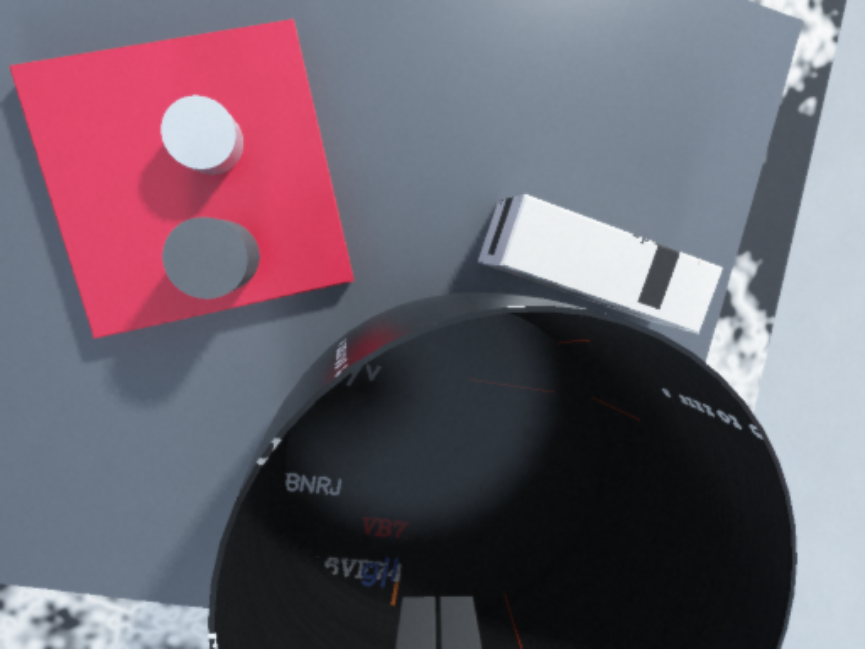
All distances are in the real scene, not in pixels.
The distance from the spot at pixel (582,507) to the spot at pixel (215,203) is 0.173 m.
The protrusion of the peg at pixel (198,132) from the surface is 0.016 m.
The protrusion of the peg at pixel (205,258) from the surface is 0.029 m.
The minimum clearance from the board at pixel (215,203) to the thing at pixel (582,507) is 0.014 m.
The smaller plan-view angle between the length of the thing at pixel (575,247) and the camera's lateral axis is 19 deg.
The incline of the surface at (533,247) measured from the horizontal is 0 deg.
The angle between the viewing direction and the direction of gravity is 12 deg.
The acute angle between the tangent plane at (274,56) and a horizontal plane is 0 deg.
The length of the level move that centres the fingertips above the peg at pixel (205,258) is 0.081 m.
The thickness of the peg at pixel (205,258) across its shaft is 0.023 m.
